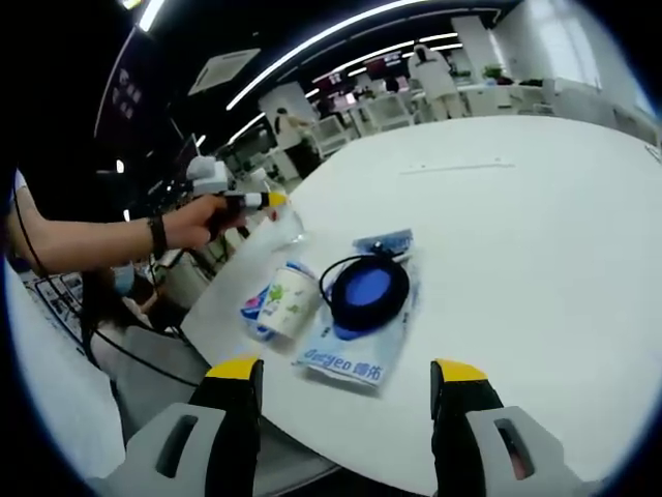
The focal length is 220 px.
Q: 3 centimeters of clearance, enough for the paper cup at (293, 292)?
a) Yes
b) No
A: b
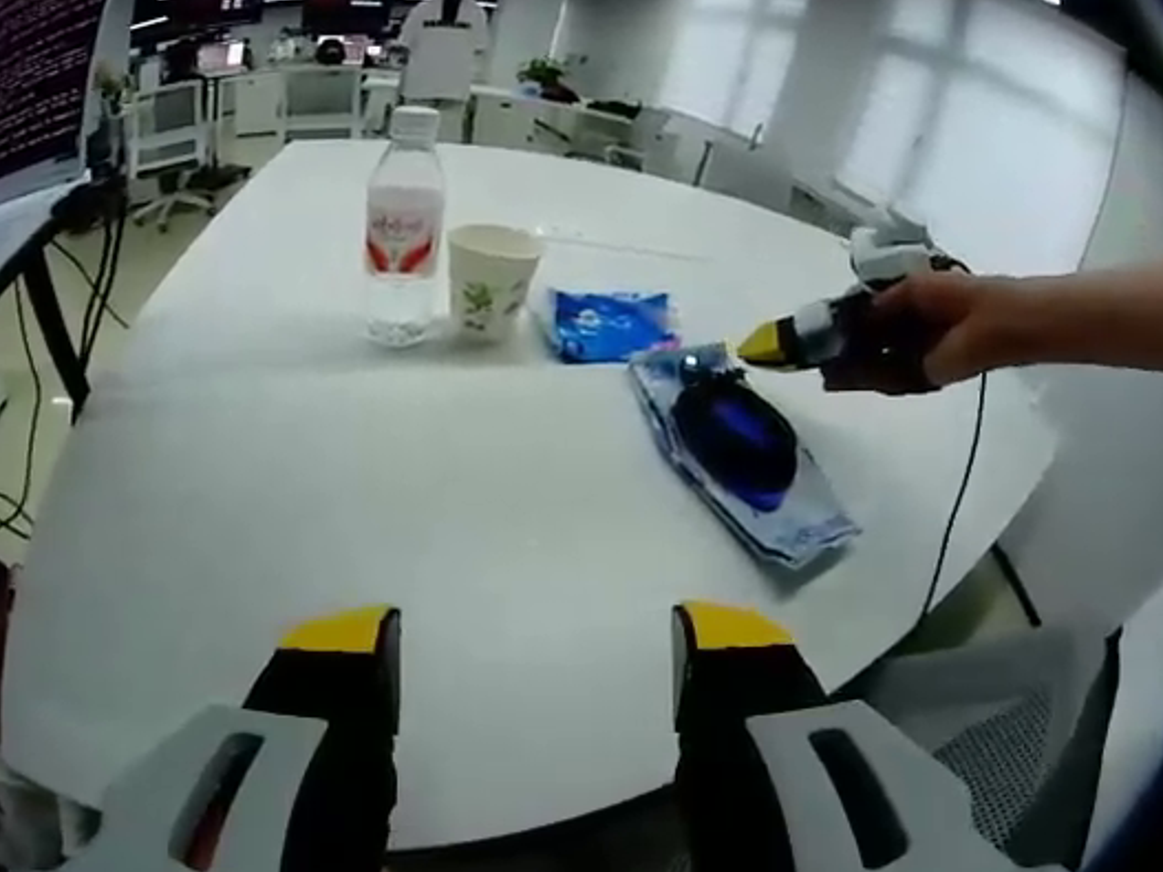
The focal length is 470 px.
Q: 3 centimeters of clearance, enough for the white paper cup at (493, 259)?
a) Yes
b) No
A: b
